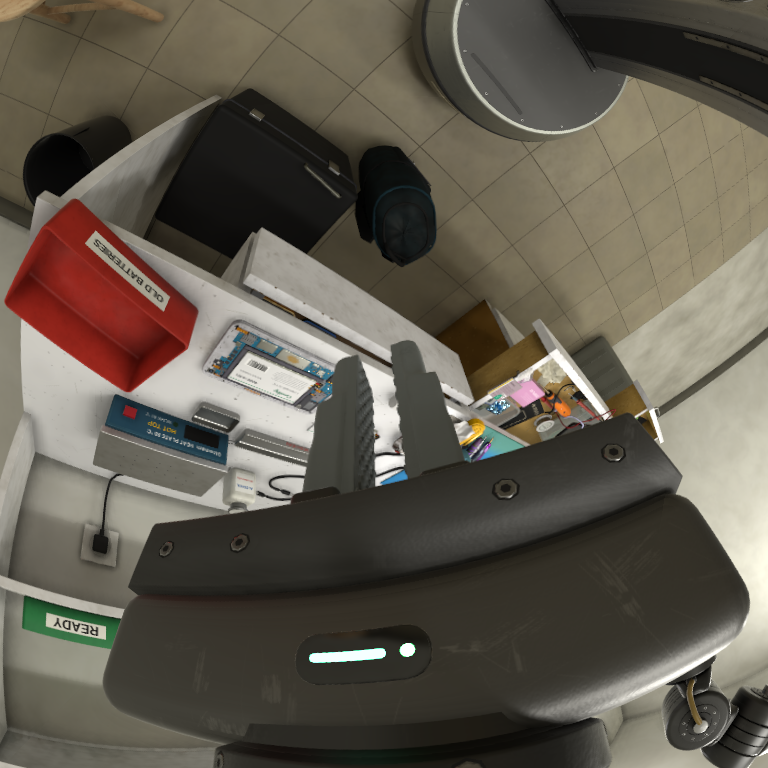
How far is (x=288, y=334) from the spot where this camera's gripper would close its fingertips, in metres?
0.308

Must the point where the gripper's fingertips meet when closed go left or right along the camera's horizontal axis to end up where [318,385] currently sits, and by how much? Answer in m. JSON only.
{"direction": "left", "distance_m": 0.090}

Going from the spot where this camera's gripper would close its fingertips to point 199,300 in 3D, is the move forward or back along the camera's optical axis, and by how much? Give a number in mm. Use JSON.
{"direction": "forward", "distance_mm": 217}

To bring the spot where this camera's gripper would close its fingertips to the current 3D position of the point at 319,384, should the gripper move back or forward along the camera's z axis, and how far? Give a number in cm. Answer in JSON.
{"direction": "forward", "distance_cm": 35.1}

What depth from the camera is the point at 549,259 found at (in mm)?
1305

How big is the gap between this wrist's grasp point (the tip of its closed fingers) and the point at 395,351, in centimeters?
1.5

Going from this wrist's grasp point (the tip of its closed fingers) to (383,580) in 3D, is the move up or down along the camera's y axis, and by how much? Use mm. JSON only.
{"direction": "down", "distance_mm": 37}

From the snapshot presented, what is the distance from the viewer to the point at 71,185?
26.18 inches

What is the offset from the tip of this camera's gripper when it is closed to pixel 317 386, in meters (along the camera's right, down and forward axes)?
(-0.091, 0.010, 0.354)

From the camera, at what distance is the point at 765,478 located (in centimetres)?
168.7

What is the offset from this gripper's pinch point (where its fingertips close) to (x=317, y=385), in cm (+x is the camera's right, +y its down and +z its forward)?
(-9.1, 0.8, 35.2)

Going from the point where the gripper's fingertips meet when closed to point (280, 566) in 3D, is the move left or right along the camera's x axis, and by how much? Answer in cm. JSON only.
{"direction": "left", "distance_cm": 1.7}

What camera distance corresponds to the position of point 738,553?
166.0cm

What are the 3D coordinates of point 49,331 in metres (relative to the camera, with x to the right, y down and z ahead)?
(-0.376, -0.059, 0.289)

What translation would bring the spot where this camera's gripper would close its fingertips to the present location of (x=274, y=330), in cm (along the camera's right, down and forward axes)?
(-13.0, -5.8, 27.2)

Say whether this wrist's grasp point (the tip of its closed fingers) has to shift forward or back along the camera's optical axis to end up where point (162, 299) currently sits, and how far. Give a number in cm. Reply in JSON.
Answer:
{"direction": "forward", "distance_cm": 17.1}

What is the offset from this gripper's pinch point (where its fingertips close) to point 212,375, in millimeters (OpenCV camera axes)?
(-229, -5, 305)
